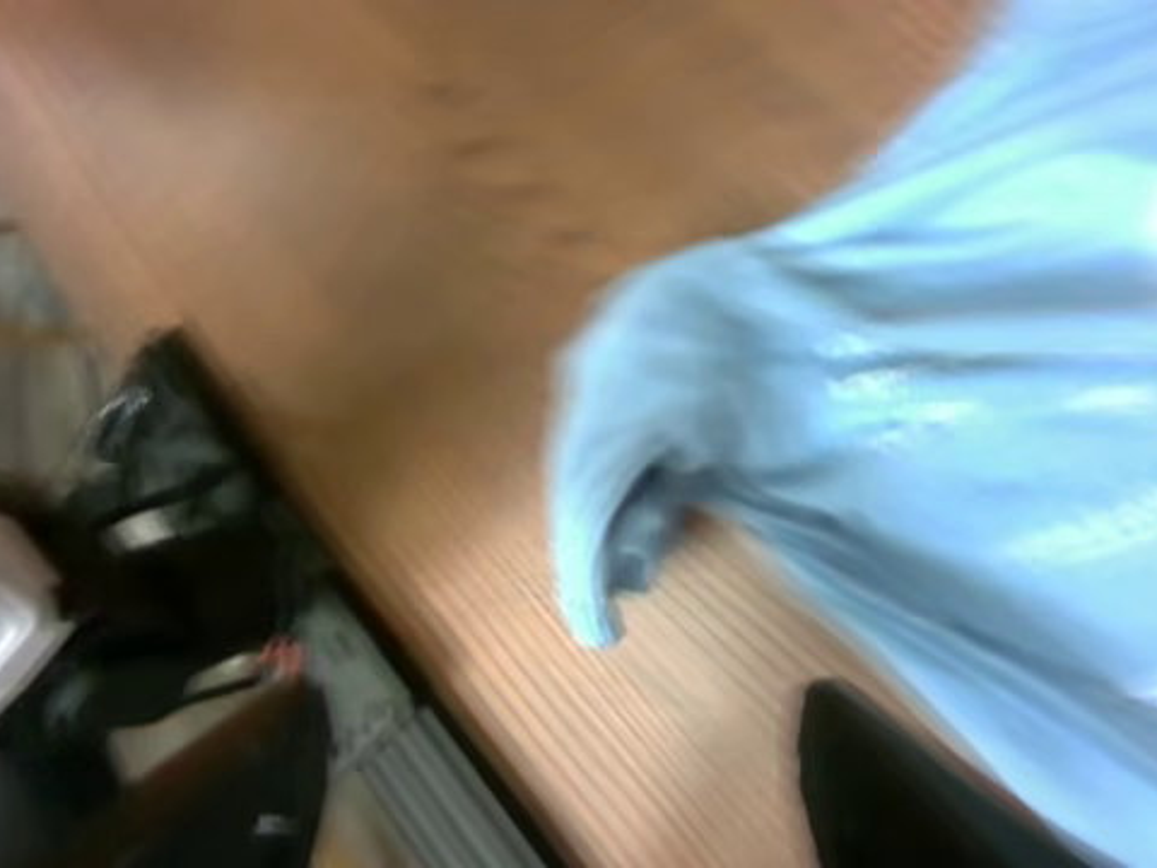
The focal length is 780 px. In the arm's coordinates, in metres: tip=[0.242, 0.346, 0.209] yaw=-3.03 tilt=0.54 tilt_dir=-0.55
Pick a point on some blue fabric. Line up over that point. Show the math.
Blue fabric: pixel (979, 377)
Going straight down, the gripper lands at: (816, 471)
Error right in the image ≈ 0.052 m
Error up in the image ≈ 0.035 m
Image right, in the arm's axes = (cos(yaw), sin(yaw)) = (cos(-3.03), sin(-3.03)) = (-0.994, -0.111)
Image up, in the arm's axes = (-sin(yaw), cos(yaw)) = (0.111, -0.994)
Move = error right * image right + error up * image up = 0.052 * (-0.994, -0.111) + 0.035 * (0.111, -0.994) = (-0.048, -0.041) m
New position = tip + move = (0.242, 0.346) + (-0.048, -0.041) = (0.194, 0.305) m
Distance to move = sqrt((-0.048)^2 + (-0.041)^2) = 0.063 m
Already lined up (within 0.02 m)? 0.063 >= 0.02, so no
